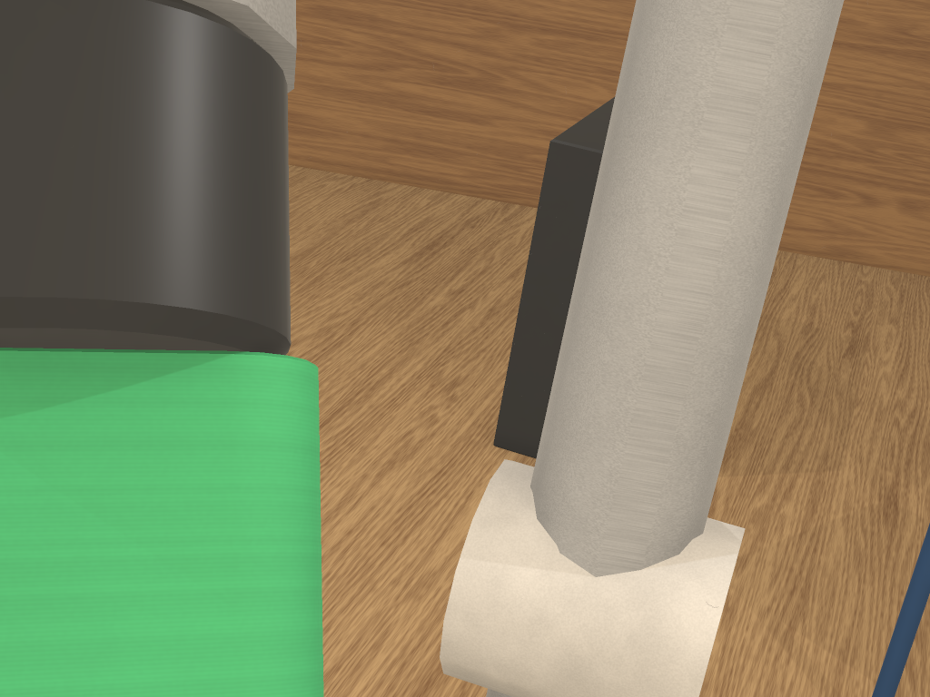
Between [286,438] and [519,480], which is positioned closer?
[286,438]

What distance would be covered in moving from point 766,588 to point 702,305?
1.888 metres

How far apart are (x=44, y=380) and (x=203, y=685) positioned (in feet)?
0.140

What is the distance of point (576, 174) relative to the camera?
235.3 cm

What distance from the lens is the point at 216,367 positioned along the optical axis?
0.583ft

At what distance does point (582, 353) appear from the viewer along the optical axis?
0.487m

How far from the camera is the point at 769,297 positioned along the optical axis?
3635 millimetres

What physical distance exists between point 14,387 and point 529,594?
1.143 feet

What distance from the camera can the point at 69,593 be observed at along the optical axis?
0.168m

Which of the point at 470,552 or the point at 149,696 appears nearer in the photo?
the point at 149,696

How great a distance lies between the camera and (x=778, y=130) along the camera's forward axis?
45.1 centimetres

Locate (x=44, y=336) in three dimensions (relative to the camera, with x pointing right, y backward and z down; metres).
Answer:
(-0.050, -0.165, -0.001)

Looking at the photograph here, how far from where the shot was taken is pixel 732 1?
0.434 m

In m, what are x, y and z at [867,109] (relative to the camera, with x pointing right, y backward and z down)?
(1.130, -3.868, -0.671)

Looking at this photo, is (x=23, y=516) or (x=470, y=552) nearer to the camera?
(x=23, y=516)

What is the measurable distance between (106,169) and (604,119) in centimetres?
244.0

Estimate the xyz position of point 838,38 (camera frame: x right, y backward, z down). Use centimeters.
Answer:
(103.0, -380.1, -85.5)

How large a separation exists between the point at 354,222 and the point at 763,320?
1.091m

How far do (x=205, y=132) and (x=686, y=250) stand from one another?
0.305 m

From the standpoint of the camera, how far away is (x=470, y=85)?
3.923 meters

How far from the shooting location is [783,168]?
0.459 meters
